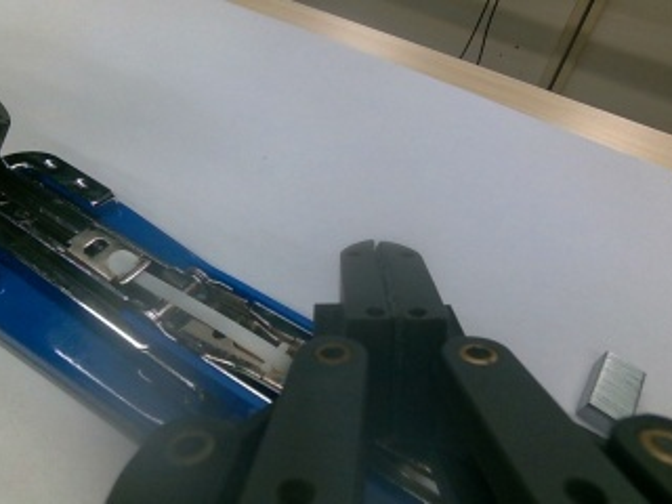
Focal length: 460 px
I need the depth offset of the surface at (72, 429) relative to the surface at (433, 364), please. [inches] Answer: From the viewpoint, the surface at (72, 429) is farther than the surface at (433, 364) by approximately 1.7 inches.
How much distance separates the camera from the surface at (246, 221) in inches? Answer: The z-distance from the camera to the surface at (246, 221) is 7.2 inches.
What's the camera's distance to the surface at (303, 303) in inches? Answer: The surface at (303, 303) sits 6.2 inches from the camera.
